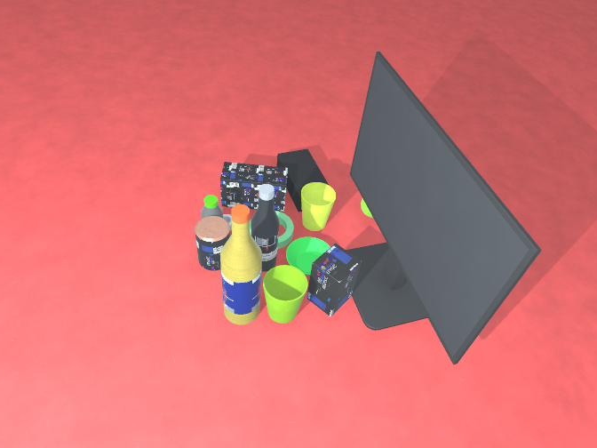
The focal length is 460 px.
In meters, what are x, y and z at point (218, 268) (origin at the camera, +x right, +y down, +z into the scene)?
(-0.178, 0.101, 1.032)

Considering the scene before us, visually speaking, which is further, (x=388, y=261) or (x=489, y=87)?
(x=489, y=87)

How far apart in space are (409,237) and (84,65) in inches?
50.83

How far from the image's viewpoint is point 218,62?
166.4 cm

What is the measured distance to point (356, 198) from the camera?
123.9cm

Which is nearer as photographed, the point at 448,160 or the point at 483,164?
the point at 448,160

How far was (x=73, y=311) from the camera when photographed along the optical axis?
0.94m

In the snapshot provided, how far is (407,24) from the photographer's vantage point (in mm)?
2047

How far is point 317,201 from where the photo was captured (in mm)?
1154

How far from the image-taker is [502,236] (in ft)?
2.05

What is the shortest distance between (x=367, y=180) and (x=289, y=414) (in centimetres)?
52.1

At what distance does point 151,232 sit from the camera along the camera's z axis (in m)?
1.10

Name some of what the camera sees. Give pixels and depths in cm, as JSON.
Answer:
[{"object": "cup", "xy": [284, 289], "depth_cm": 98.0}, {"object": "box", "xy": [248, 183], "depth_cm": 111.4}, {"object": "bowl", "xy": [305, 252], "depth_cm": 109.0}]

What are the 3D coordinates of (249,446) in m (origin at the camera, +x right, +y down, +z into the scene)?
(-0.085, 0.385, 0.793)

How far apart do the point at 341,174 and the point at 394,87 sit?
0.47 meters

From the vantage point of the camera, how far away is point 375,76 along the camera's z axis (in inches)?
36.11

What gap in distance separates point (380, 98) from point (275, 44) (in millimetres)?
1035

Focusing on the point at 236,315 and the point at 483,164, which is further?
the point at 483,164
